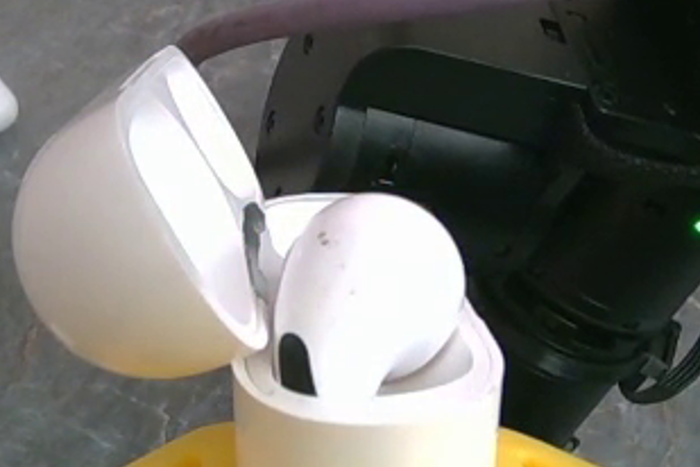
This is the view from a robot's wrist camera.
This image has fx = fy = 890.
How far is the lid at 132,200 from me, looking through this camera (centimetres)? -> around 5.8 cm
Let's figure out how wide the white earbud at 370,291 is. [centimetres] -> around 1.4 cm
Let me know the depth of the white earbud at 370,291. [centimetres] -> around 6.6 cm
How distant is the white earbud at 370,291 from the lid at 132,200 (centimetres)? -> around 1.9 cm
